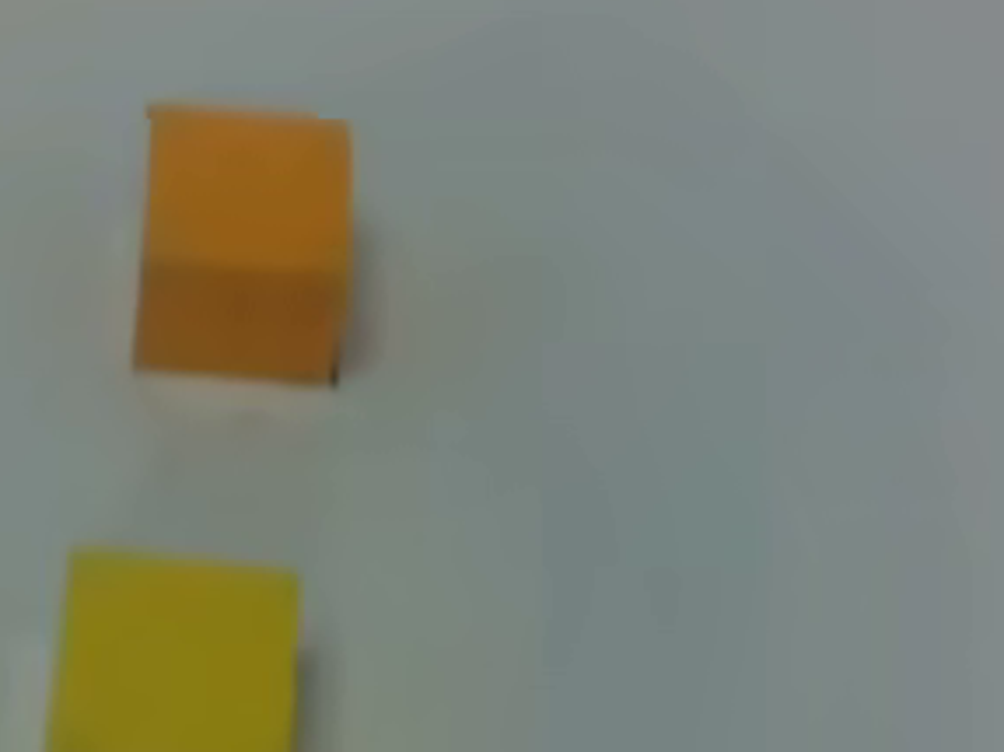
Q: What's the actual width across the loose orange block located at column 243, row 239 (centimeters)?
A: About 4.0 cm.
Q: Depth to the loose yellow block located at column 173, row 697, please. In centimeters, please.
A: About 35.9 cm.
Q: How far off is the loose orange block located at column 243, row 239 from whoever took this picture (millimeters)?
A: About 411 mm.
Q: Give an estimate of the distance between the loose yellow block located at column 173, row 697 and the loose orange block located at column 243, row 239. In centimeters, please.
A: About 10.0 cm.
